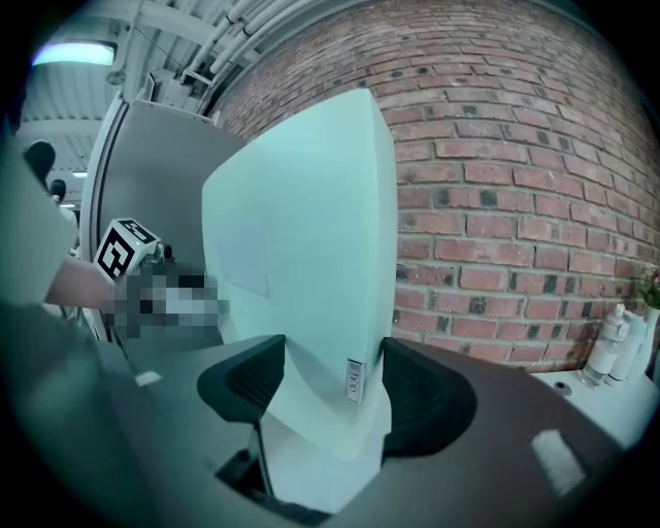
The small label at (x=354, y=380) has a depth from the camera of 2.9 inches.
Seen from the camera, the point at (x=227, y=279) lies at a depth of 5.0 inches.
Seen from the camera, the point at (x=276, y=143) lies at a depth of 3.2 inches.
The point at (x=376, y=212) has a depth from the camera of 2.4 inches.
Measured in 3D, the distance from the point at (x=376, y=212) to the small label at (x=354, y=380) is 3.4 inches.
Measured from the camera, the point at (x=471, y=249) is 10.4 inches away.
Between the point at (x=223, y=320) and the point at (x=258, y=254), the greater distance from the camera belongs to the point at (x=223, y=320).
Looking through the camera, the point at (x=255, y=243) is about 4.0 inches away.
